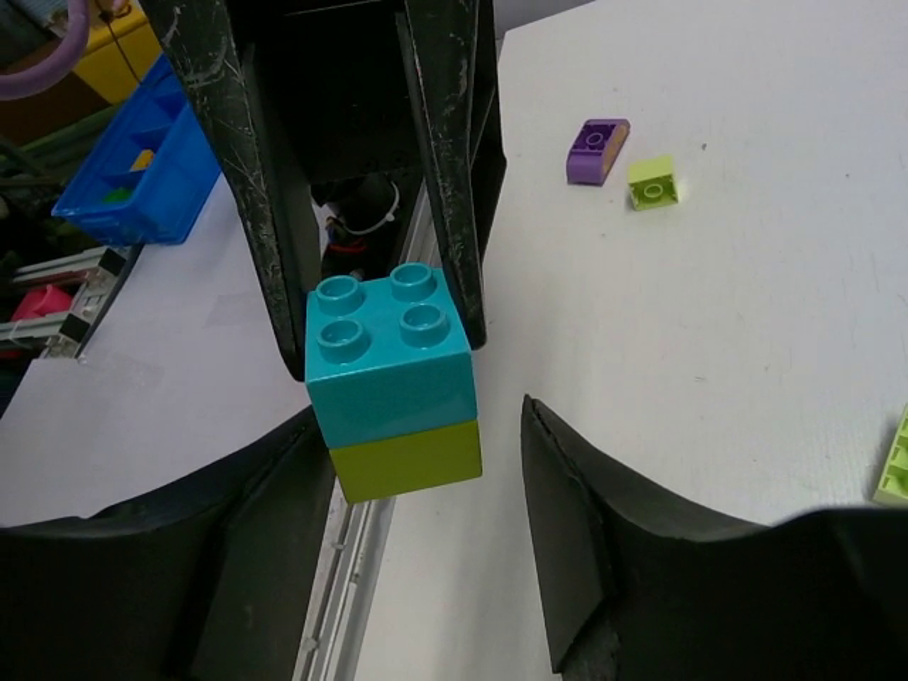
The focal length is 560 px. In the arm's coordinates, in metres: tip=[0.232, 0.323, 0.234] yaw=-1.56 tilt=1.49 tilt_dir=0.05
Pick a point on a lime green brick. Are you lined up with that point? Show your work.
Lime green brick: pixel (436, 457)
Going straight down, the gripper lands at: (430, 410)
Gap right in the picture ≈ 0.011 m
Gap up in the picture ≈ -0.022 m
Picture right, in the arm's axes = (cos(yaw), sin(yaw)) = (cos(-1.56), sin(-1.56)) = (0.011, -1.000)
Picture up, in the arm's axes = (-sin(yaw), cos(yaw)) = (1.000, 0.011)
Move = gap right × picture right + gap up × picture up = 0.011 × (0.011, -1.000) + (-0.022) × (1.000, 0.011) = (-0.022, -0.011) m
Target = tip + move = (0.232, 0.323) + (-0.022, -0.011) = (0.210, 0.312) m
Length of the move = √((-0.022)² + (-0.011)²) = 0.025 m
Lined up (within 0.02 m)? 0.025 ≥ 0.02, so no
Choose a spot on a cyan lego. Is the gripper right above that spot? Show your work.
Cyan lego: pixel (389, 362)
Going straight down, the gripper lands at: (430, 410)
Gap right in the picture ≈ 0.014 m (measured parallel to the ground, though from here the point appears left of the landing spot)
Gap up in the picture ≈ -0.014 m (measured parallel to the ground, though from here the point appears above the landing spot)
Picture right, in the arm's axes = (cos(yaw), sin(yaw)) = (cos(-1.56), sin(-1.56)) = (0.011, -1.000)
Picture up, in the arm's axes = (-sin(yaw), cos(yaw)) = (1.000, 0.011)
Move = gap right × picture right + gap up × picture up = 0.014 × (0.011, -1.000) + (-0.014) × (1.000, 0.011) = (-0.014, -0.014) m
Target = tip + move = (0.232, 0.323) + (-0.014, -0.014) = (0.218, 0.309) m
Length of the move = √((-0.014)² + (-0.014)²) = 0.01980 m
Lined up (within 0.02 m)? 0.01980 < 0.02, so yes
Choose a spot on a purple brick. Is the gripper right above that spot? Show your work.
Purple brick: pixel (598, 145)
Going straight down, the gripper lands at: (430, 410)
Gap right in the picture ≈ 0.048 m
Gap up in the picture ≈ 0.320 m
Picture right, in the arm's axes = (cos(yaw), sin(yaw)) = (cos(-1.56), sin(-1.56)) = (0.011, -1.000)
Picture up, in the arm's axes = (-sin(yaw), cos(yaw)) = (1.000, 0.011)
Move = gap right × picture right + gap up × picture up = 0.048 × (0.011, -1.000) + 0.320 × (1.000, 0.011) = (0.321, -0.044) m
Target = tip + move = (0.232, 0.323) + (0.321, -0.044) = (0.553, 0.279) m
Length of the move = √(0.321² + (-0.044)²) = 0.324 m
Lined up (within 0.02 m)? 0.324 ≥ 0.02, so no
